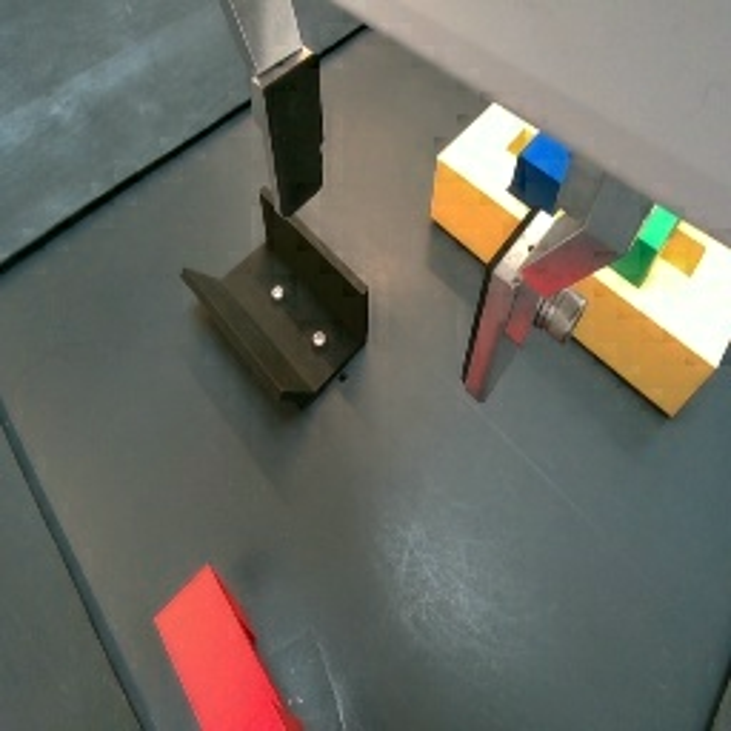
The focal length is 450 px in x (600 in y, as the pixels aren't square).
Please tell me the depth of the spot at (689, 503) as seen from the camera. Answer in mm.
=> 304 millimetres
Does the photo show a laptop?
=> no
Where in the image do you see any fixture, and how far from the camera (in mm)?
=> (286, 309), 369 millimetres
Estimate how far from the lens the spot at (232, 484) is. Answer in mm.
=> 313 millimetres
